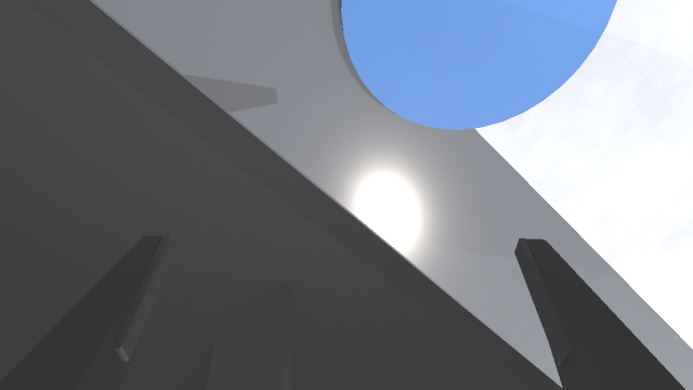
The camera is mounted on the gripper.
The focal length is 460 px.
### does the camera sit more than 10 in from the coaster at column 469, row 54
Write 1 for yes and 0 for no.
0

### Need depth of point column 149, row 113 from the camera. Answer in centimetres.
Roughly 119.8 cm

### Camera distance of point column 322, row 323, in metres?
Roughly 1.765 m

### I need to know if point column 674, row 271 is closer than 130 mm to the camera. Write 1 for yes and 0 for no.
0

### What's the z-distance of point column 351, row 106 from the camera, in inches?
Roughly 7.5 in

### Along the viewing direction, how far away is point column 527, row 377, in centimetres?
Roughly 210.4 cm

